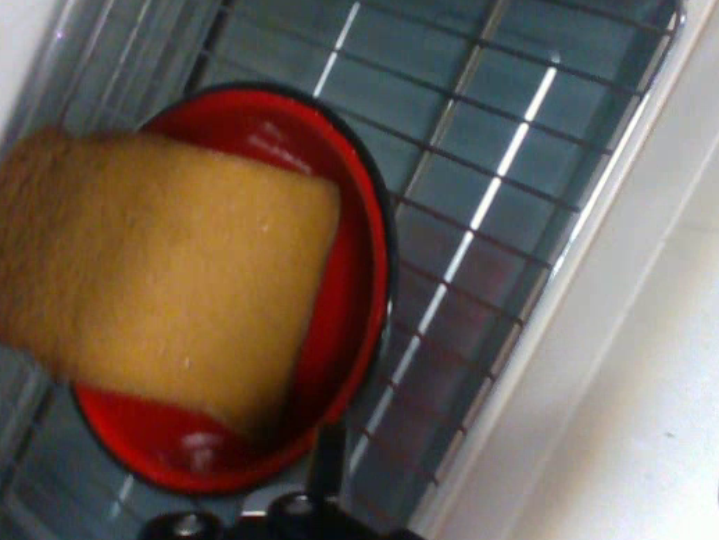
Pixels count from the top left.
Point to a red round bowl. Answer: 274,135
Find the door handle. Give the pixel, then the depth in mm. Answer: not found
